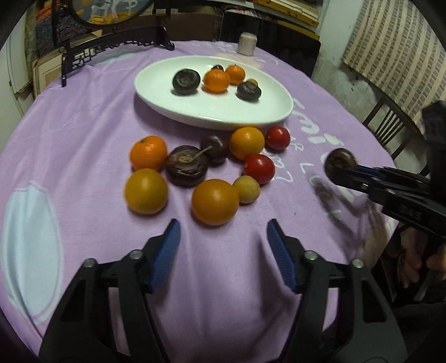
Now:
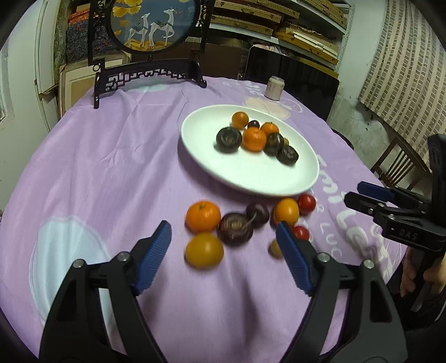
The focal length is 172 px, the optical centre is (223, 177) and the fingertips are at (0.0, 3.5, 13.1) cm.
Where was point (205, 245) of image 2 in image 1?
[142, 180]
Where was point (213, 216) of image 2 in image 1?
[157, 150]
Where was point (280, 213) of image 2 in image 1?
[236, 139]
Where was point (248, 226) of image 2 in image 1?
[200, 158]
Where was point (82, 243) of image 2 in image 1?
[36, 204]
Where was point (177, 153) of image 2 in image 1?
[133, 103]
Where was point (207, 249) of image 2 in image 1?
[145, 185]
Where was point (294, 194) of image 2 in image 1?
[260, 124]
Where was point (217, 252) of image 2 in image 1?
[157, 188]
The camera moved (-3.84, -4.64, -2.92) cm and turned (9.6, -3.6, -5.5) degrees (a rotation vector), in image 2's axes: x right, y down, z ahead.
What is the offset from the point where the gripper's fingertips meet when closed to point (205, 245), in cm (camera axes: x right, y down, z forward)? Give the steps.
In image 1: (142, 180)
Lens distortion: too large to triangulate
Depth by eye ≈ 15.0 cm
Right of the camera ≈ -1.6 cm
Down from the camera ≈ 6.3 cm
Offset = (right, down, depth) − fingertips = (-1.6, 6.3, 15.0) − (0.0, 3.5, 13.1) = (-1.6, 2.8, 1.9) cm
Between the fingers? no
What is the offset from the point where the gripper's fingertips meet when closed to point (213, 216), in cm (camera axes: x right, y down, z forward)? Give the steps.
In image 1: (157, 150)
Lens distortion: too large to triangulate
Depth by eye ≈ 17.8 cm
Right of the camera ≈ -1.0 cm
Down from the camera ≈ 4.2 cm
Offset = (right, down, depth) − fingertips = (-1.0, 4.2, 17.8) − (0.0, 3.5, 13.1) = (-1.0, 0.7, 4.7) cm
Between the fingers? no
